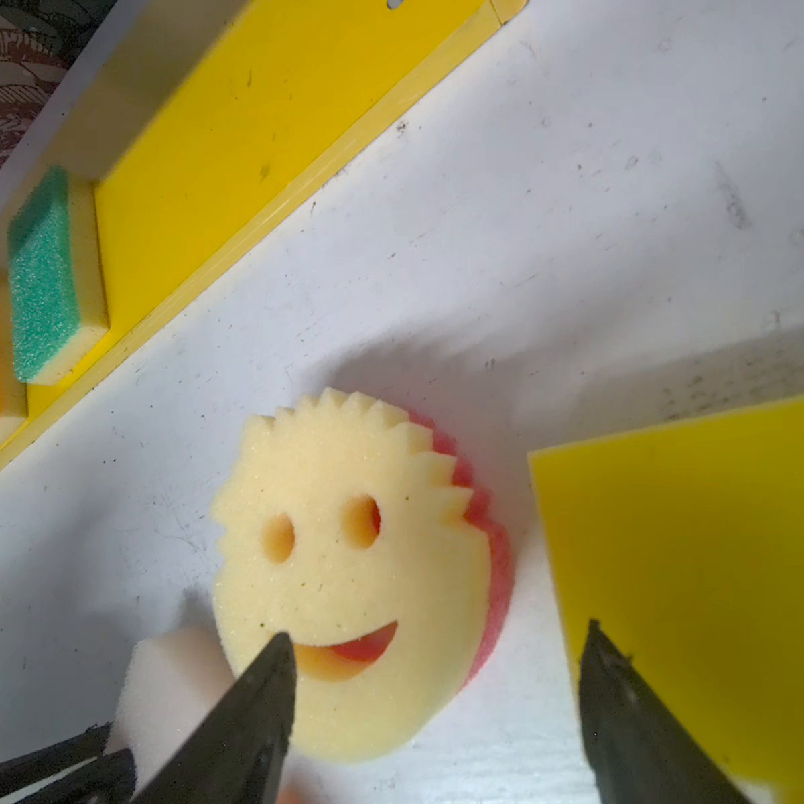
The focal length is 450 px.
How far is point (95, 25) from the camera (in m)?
0.388
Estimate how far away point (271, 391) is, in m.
0.213
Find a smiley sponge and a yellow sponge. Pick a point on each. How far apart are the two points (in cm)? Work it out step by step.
Smiley sponge: pixel (348, 577), depth ≈ 13.4 cm
Yellow sponge: pixel (773, 591), depth ≈ 9.1 cm
Gap in the image plane ≈ 9.5 cm
Depth gap = 13.4 − 9.1 = 4.3 cm
Distance = √(gap in the image plane² + depth gap²) = √(9.5² + 4.3²) = 10.4 cm
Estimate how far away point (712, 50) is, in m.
0.136
